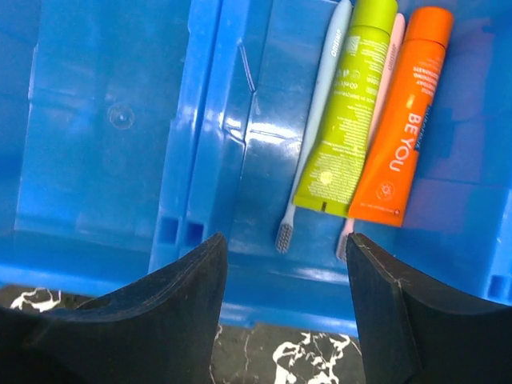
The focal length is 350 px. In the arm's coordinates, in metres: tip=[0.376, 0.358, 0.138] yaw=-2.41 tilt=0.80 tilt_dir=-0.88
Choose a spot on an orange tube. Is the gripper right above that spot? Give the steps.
Orange tube: at (384, 188)
Spot straight below the gripper: (273, 208)
Offset right in the image ≈ 0.078 m
Offset up in the image ≈ 0.016 m
Image right, in the arm's axes = (cos(yaw), sin(yaw)) = (cos(-2.41), sin(-2.41)) = (-0.744, -0.668)
Image up, in the arm's axes = (-sin(yaw), cos(yaw)) = (0.668, -0.744)
Move = offset right * image right + offset up * image up = 0.078 * (-0.744, -0.668) + 0.016 * (0.668, -0.744) = (-0.047, -0.064) m
Target = tip + move = (0.376, 0.358) + (-0.047, -0.064) = (0.329, 0.294) m
Length of the move = sqrt((-0.047)^2 + (-0.064)^2) = 0.079 m
Lined up (within 0.02 m)? 0.079 >= 0.02, so no
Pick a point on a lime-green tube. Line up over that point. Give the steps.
Lime-green tube: at (332, 171)
Spot straight below the gripper: (273, 208)
Offset right in the image ≈ 0.041 m
Offset up in the image ≈ 0.028 m
Image right, in the arm's axes = (cos(yaw), sin(yaw)) = (cos(-2.41), sin(-2.41)) = (-0.744, -0.668)
Image up, in the arm's axes = (-sin(yaw), cos(yaw)) = (0.668, -0.744)
Move = offset right * image right + offset up * image up = 0.041 * (-0.744, -0.668) + 0.028 * (0.668, -0.744) = (-0.012, -0.048) m
Target = tip + move = (0.376, 0.358) + (-0.012, -0.048) = (0.364, 0.310) m
Length of the move = sqrt((-0.012)^2 + (-0.048)^2) = 0.049 m
Lined up to begin with (within 0.02 m)? 0.049 >= 0.02, so no
